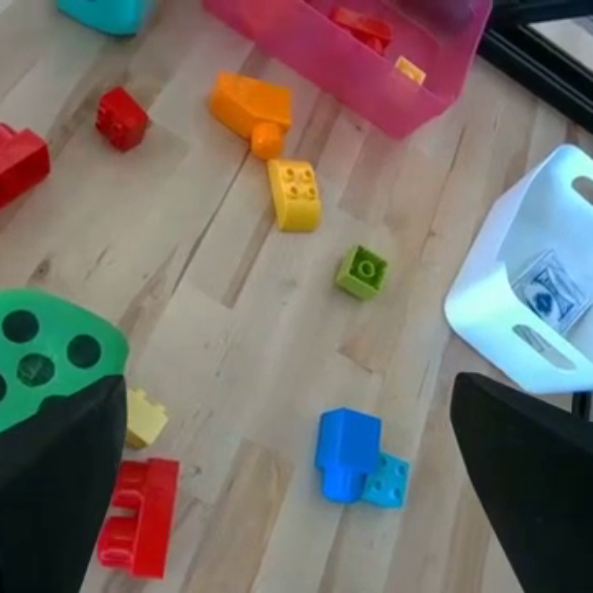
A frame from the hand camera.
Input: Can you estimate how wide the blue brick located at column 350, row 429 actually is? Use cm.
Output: Approximately 4.1 cm
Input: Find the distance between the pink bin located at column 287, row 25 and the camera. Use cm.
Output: Approximately 45.3 cm
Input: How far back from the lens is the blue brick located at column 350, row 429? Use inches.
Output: Approximately 14.1 in
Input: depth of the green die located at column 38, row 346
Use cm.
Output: Approximately 26.2 cm
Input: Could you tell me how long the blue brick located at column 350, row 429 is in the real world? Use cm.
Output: Approximately 6.0 cm
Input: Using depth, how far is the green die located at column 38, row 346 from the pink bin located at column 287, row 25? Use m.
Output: Approximately 0.349 m
